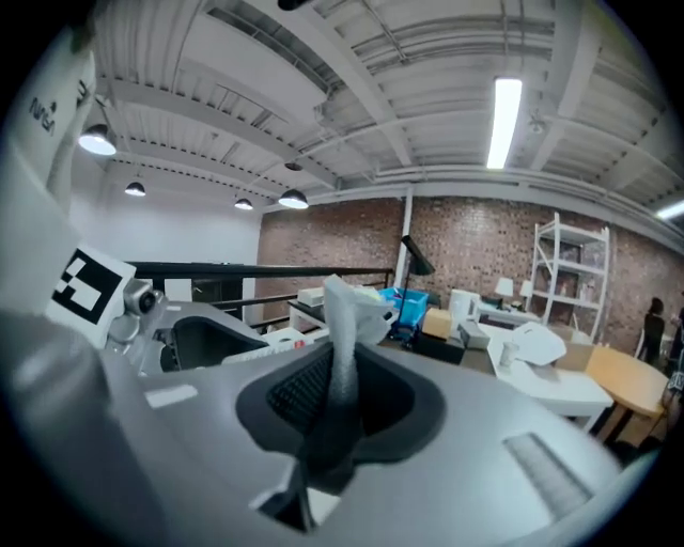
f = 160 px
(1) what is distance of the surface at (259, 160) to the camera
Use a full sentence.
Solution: The image puts the surface at (259, 160) at a depth of 9.8 ft.
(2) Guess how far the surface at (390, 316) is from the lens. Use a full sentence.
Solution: The surface at (390, 316) appears at a camera distance of 2.4 ft.
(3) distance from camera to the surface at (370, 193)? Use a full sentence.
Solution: The estimated depth of the surface at (370, 193) from the camera is 10.2 ft.
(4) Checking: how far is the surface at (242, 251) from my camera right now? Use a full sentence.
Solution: The camera sees the surface at (242, 251) at a depth of 18.3 ft.
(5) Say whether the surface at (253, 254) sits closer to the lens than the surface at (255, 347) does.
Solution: no
